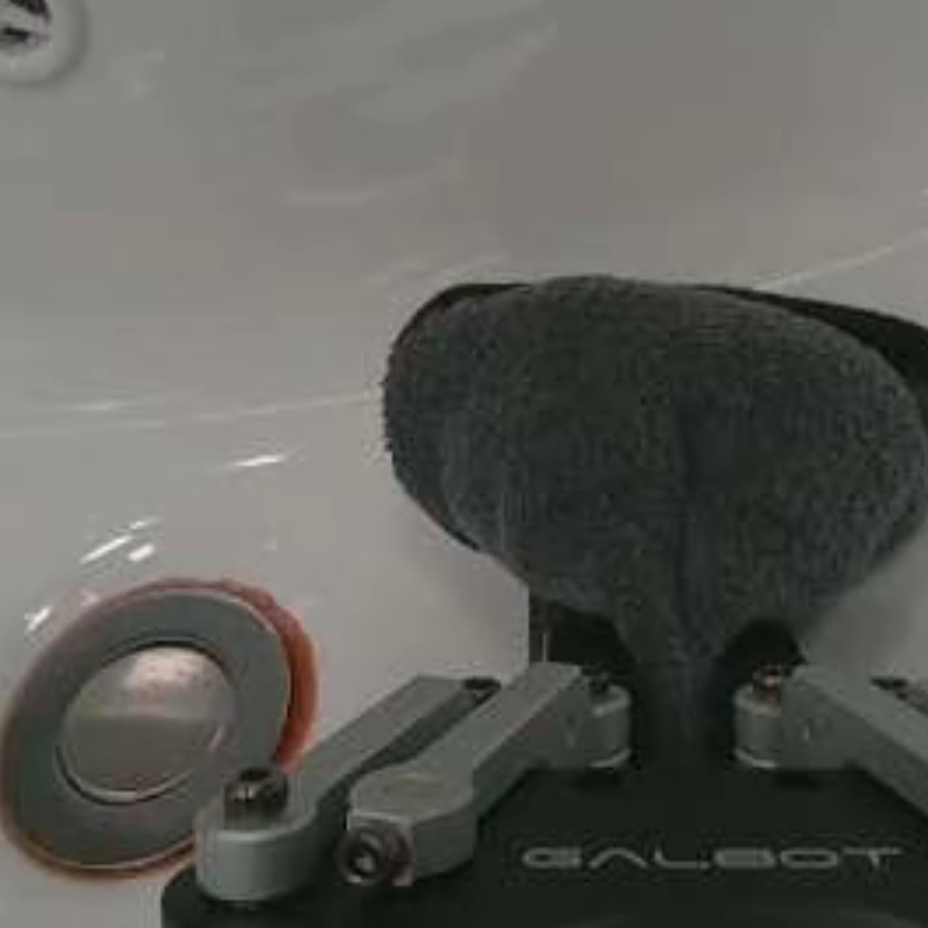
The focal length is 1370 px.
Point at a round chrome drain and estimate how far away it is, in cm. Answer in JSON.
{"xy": [173, 691], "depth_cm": 26.0}
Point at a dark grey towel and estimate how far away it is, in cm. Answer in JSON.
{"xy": [688, 464], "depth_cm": 16.8}
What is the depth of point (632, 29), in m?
0.24
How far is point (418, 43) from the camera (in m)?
0.24
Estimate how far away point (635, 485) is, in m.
0.17
